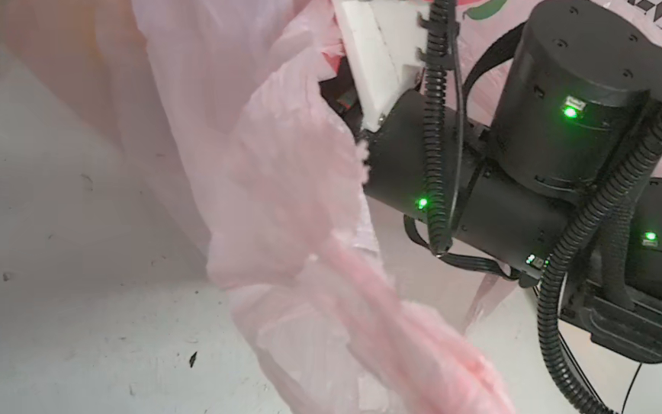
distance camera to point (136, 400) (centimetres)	28
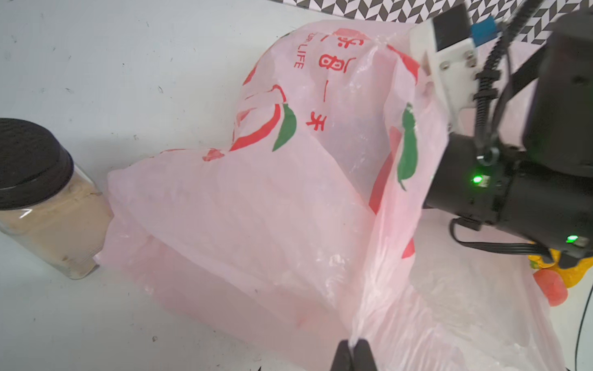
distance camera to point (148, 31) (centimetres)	39
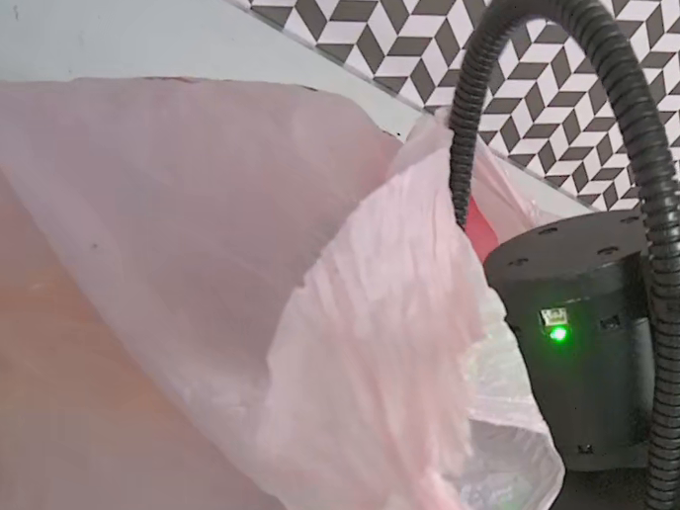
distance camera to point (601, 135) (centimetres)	69
